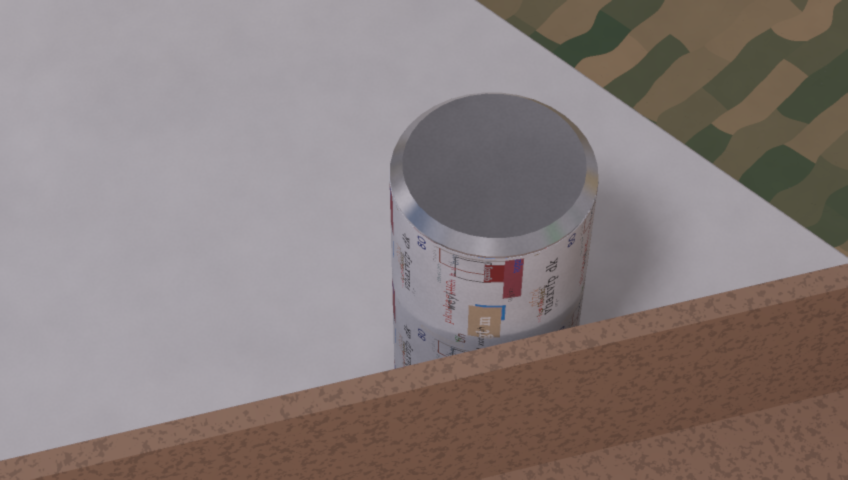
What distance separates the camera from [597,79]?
167.0 centimetres

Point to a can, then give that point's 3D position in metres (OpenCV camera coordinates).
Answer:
(488, 225), at (0.020, -0.004, 0.524)

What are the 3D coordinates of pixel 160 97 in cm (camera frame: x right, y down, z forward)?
(-11.0, -5.9, 71.4)

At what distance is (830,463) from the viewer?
610 millimetres

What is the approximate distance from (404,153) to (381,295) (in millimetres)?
126

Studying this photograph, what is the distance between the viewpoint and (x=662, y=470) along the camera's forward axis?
60.8 centimetres

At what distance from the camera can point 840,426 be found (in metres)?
0.619

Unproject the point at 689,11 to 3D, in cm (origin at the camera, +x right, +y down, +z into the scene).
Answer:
(26.7, -23.0, 172.3)

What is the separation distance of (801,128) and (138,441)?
3.939 ft

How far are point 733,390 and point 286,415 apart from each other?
16.6cm

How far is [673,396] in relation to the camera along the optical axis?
1.954ft

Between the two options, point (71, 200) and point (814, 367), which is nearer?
point (814, 367)

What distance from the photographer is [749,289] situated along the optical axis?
56.7cm

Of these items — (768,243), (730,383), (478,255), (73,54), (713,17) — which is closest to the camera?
(478,255)

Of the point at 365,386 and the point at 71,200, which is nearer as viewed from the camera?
the point at 365,386

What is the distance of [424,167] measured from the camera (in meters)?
0.537

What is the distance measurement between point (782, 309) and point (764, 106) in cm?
111.3

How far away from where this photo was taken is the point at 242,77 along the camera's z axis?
721 millimetres
